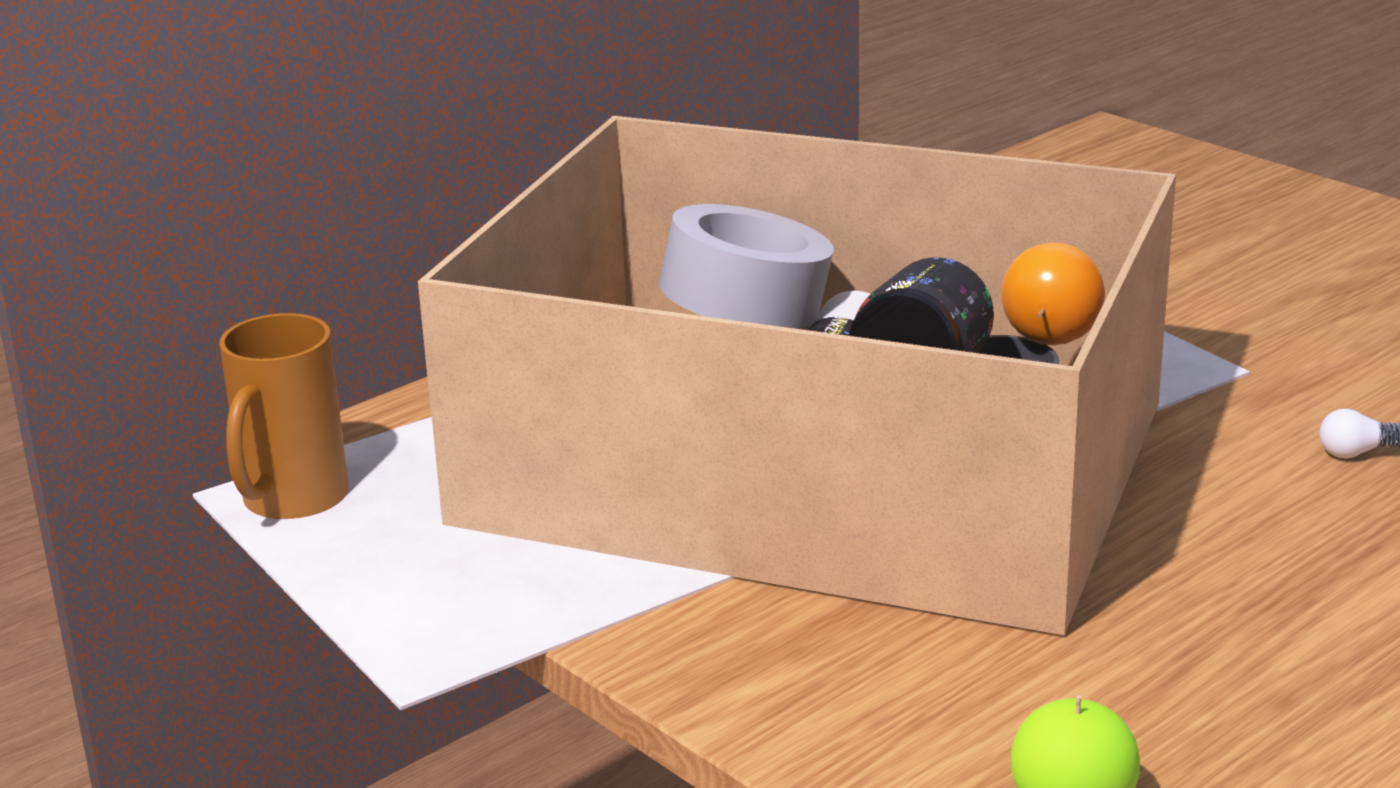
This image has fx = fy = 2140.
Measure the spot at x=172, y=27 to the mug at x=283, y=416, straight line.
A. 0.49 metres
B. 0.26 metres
A
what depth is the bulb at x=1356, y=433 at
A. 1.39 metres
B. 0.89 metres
A
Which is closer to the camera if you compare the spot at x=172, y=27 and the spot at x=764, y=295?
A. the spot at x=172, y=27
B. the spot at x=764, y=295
B
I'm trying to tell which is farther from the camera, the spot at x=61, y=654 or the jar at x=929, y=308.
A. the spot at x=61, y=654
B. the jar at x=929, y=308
A
